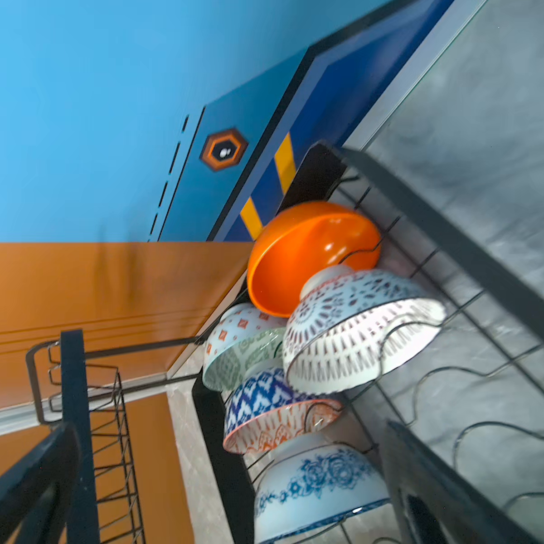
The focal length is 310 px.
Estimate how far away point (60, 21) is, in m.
0.175
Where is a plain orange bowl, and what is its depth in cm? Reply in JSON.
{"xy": [316, 233], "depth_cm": 25.6}
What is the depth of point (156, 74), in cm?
21.4
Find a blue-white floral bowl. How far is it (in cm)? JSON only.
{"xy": [322, 484], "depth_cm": 21.8}
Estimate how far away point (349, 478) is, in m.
0.219
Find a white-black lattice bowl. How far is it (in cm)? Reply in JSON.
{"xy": [349, 333], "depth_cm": 26.1}
